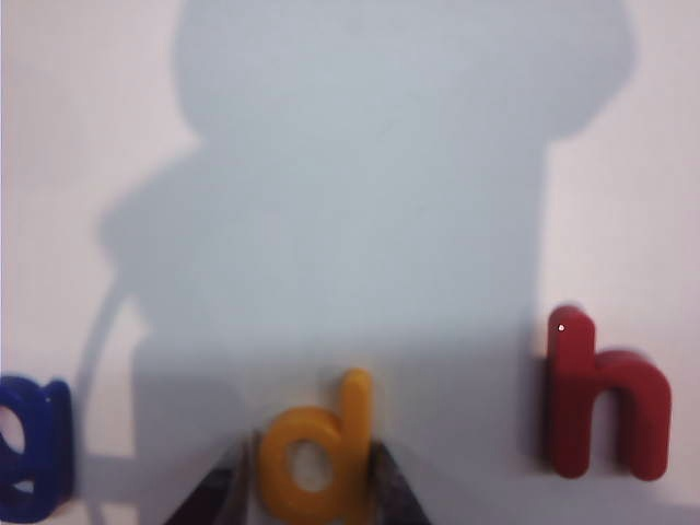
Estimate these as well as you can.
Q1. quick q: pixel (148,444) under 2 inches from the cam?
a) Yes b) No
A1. b

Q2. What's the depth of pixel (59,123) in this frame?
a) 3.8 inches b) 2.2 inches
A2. a

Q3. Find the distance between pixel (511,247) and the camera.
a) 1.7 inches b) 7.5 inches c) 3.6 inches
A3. c

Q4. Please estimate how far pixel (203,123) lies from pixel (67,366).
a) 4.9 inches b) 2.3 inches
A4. b

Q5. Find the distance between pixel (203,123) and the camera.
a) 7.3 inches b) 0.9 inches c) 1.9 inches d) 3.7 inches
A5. d

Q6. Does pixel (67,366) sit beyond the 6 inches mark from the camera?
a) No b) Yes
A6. a

